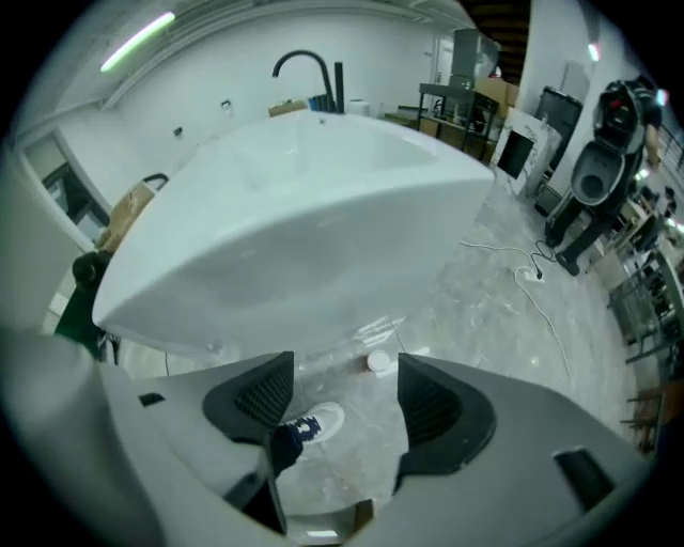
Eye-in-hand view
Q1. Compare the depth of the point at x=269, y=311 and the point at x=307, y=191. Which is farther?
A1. The point at x=269, y=311

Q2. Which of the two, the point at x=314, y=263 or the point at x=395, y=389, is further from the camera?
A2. The point at x=395, y=389

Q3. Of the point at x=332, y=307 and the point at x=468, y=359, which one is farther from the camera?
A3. The point at x=468, y=359

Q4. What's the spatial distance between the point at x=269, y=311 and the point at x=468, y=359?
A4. About 71.9 cm

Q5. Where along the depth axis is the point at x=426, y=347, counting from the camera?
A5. About 55.7 cm

